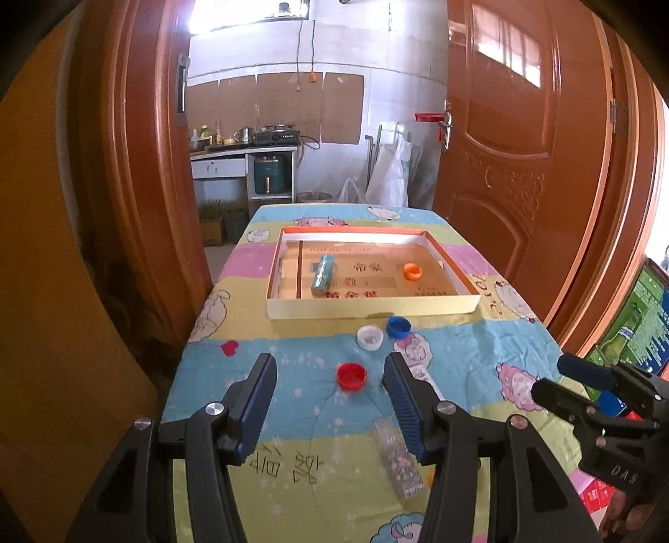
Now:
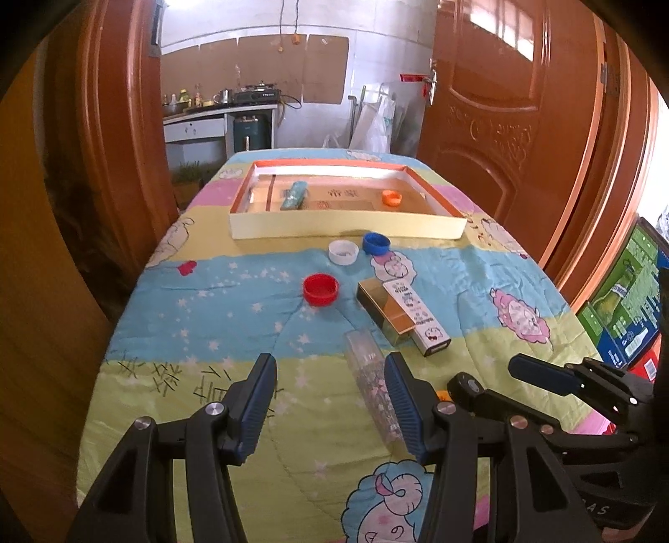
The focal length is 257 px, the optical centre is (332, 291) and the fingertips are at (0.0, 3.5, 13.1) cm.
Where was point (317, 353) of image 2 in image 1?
[349, 433]
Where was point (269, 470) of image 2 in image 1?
[312, 522]
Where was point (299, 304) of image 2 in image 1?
[334, 390]
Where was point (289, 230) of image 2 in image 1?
[321, 314]
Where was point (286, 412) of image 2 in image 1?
[325, 479]
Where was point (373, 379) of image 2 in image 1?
[393, 457]
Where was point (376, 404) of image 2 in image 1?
[394, 475]
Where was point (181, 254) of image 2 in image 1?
[222, 331]
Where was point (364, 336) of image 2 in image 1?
[388, 421]
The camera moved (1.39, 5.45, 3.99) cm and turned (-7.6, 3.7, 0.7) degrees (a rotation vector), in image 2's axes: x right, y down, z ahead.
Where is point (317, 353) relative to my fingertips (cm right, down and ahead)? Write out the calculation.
Match in image 1: (349, 433)
Lens distortion: too large to triangulate
Depth ≈ 18.1 cm
Right of the camera = (x − centre x) × depth ÷ focal length = (317 − 332) × 18.1 ÷ 257 = -1.1 cm
Down from the camera = (y − centre y) × depth ÷ focal length = (353 − 291) × 18.1 ÷ 257 = 4.4 cm
Offset = (right, down, depth) − fingertips = (-1.1, 4.4, 18.1) − (0.0, 3.5, 13.1) = (-1.1, 0.9, 5.0) cm
Between the fingers? no
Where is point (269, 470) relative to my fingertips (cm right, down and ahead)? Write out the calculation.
Match in image 1: (312, 522)
Lens distortion: too large to triangulate
Depth ≈ 11.7 cm
Right of the camera ≈ -3.6 cm
Down from the camera ≈ 10.2 cm
Offset = (right, down, depth) − fingertips = (-3.6, 10.2, 11.7) − (0.0, 3.5, 13.1) = (-3.6, 6.7, -1.4) cm
Between the fingers? no
